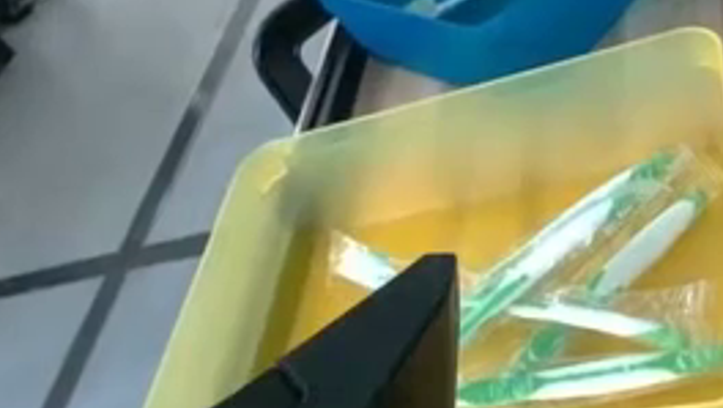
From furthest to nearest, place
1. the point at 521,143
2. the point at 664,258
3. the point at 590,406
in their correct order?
the point at 521,143 > the point at 664,258 > the point at 590,406

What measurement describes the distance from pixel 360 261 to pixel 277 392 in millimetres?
372

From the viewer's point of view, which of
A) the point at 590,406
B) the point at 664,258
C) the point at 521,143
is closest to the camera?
the point at 590,406

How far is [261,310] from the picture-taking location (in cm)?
46.5

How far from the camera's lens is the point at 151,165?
251.9 cm

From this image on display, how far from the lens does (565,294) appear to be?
0.369m

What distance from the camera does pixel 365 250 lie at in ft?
1.469

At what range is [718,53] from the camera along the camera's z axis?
354 millimetres

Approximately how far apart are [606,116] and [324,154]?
150mm

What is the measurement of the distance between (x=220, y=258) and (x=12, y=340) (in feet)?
6.506

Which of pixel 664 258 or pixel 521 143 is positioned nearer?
pixel 664 258

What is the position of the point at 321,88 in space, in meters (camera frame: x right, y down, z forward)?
(-0.023, -0.076, 0.592)

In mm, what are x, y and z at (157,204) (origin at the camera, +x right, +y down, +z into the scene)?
(-499, -4, 2374)

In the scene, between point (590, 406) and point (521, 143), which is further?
point (521, 143)

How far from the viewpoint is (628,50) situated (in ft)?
1.260

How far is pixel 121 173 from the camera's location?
2569mm

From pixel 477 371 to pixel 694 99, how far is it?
0.158 m

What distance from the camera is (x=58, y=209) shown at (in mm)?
2612

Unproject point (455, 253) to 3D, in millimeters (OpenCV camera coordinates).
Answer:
(49, 25, 451)

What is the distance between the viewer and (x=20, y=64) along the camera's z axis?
3.516 m

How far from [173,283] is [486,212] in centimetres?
171.0

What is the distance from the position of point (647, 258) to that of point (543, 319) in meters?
0.056
